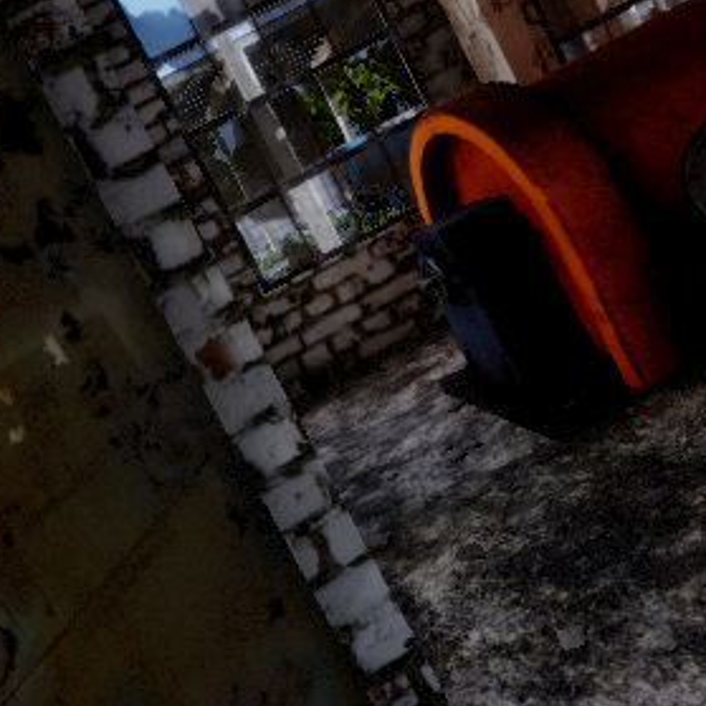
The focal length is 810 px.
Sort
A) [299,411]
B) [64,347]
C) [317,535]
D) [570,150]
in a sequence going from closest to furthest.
1. [64,347]
2. [317,535]
3. [570,150]
4. [299,411]

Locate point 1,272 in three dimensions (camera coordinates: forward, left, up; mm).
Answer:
(2479, 1153, 266)

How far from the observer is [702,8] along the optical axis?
21.1ft

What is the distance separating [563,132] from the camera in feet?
18.5

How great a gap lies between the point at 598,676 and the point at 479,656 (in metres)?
0.59

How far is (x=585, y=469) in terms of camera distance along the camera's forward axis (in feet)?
17.6

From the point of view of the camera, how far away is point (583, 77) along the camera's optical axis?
6202mm

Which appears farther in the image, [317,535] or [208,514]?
[317,535]

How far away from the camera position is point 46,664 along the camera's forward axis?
2.12 metres

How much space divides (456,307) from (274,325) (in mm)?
3481

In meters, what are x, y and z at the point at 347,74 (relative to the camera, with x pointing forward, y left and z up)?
(56.95, 0.62, 19.76)

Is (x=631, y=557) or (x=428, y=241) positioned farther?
(x=428, y=241)

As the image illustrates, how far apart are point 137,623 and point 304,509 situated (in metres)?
1.13

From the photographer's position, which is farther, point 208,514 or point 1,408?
point 208,514

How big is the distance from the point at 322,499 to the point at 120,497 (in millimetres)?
1113

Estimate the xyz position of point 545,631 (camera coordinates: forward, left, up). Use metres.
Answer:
(4.10, -0.85, -1.28)

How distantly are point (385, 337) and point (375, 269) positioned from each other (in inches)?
33.2

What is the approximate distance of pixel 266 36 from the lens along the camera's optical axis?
27.7 metres

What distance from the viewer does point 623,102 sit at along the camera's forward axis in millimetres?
5953

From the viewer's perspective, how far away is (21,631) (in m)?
2.08

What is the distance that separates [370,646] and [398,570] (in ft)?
4.93

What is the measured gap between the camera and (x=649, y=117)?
590cm

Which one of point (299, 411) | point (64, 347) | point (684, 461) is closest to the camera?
point (64, 347)
